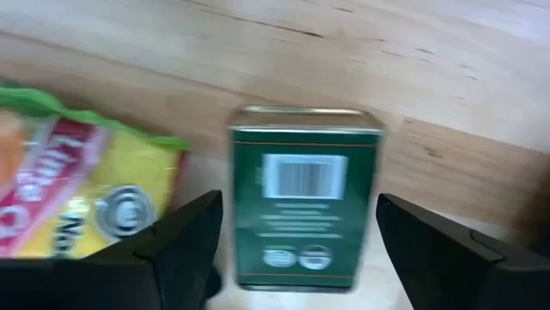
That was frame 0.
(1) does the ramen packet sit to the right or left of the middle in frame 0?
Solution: Left
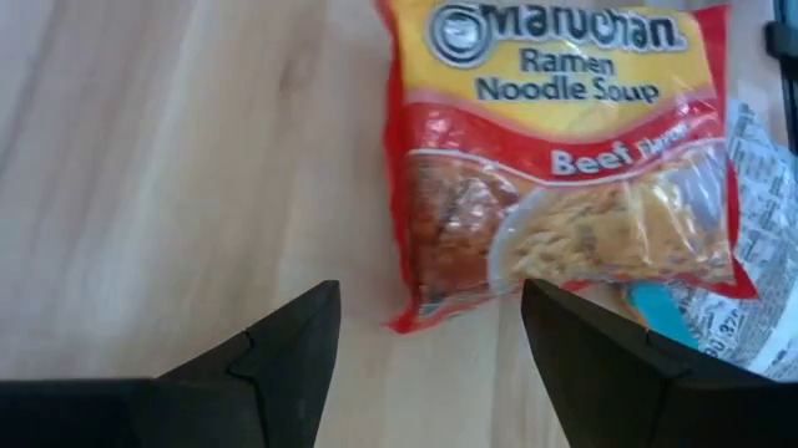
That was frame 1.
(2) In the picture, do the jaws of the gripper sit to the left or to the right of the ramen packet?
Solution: Left
